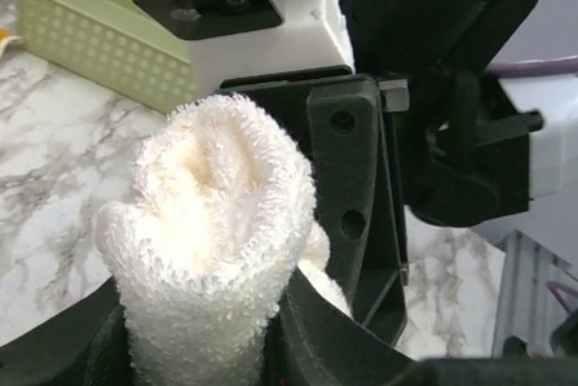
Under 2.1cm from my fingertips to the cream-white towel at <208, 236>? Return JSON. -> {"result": false}
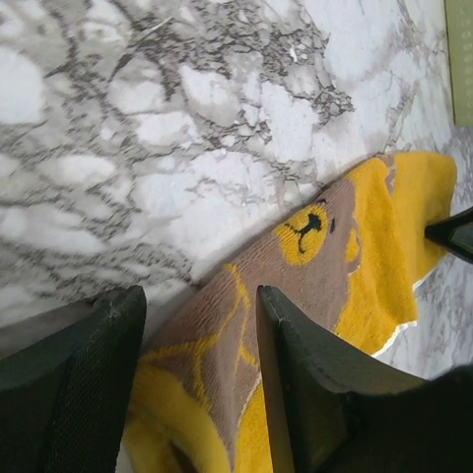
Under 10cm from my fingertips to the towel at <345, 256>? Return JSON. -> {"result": false}
